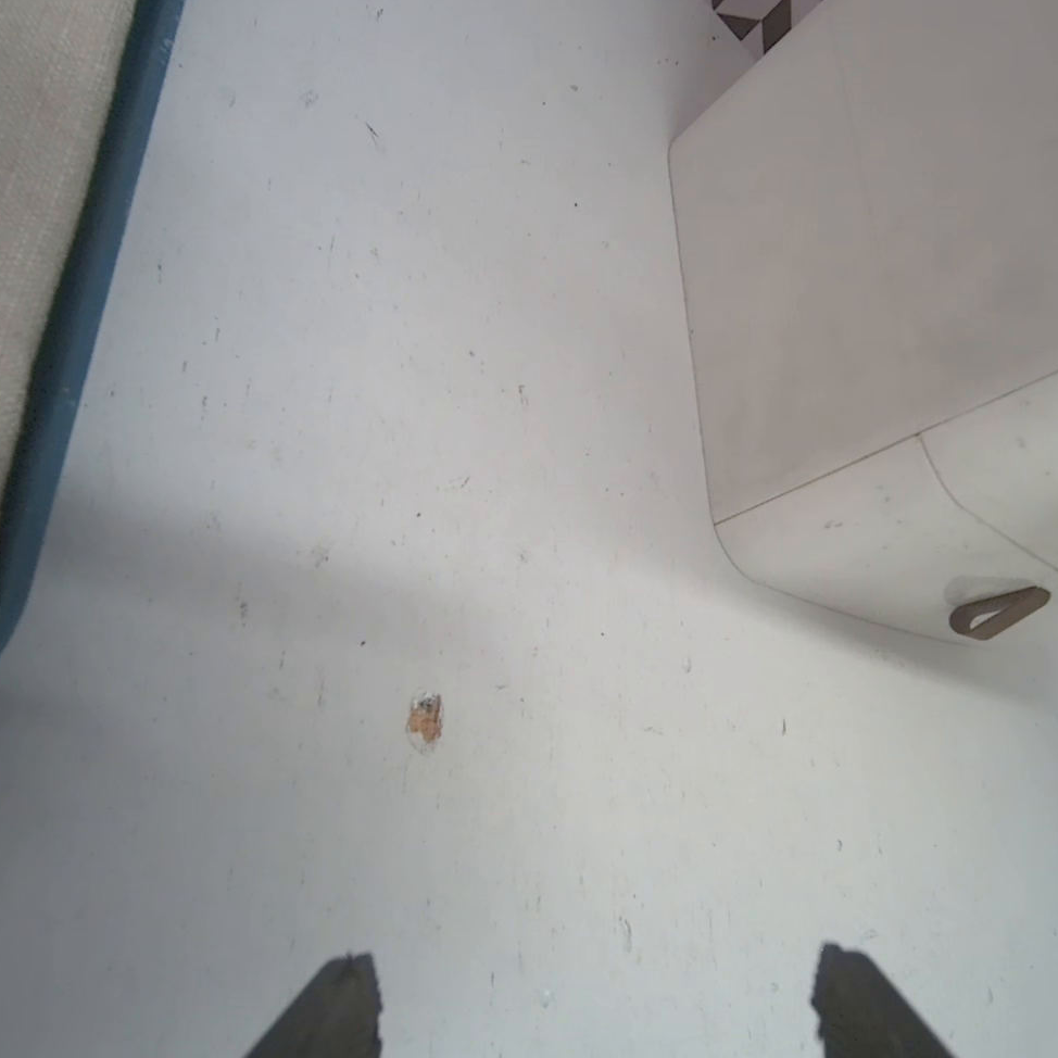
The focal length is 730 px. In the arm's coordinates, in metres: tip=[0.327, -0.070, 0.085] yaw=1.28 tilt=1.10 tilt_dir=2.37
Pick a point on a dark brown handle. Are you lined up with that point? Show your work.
Dark brown handle: pixel (986, 616)
Where the gripper would land if lowered vertically: (327, 947)
Offset right in the picture ~ 0.255 m
Offset up in the picture ~ 0.112 m
Picture right, in the arm's axes = (cos(yaw), sin(yaw)) = (cos(1.28), sin(1.28)) = (0.287, 0.958)
Picture up, in the arm's axes = (-sin(yaw), cos(yaw)) = (-0.958, 0.287)
Move = offset right * picture right + offset up * picture up = 0.255 * (0.287, 0.958) + 0.112 * (-0.958, 0.287) = (-0.034, 0.276) m
New position = tip + move = (0.327, -0.070) + (-0.034, 0.276) = (0.293, 0.206) m
Distance to move = sqrt((-0.034)**2 + 0.276**2) = 0.278 m
Lined up (within 0.02 m)? 0.278 >= 0.02, so no
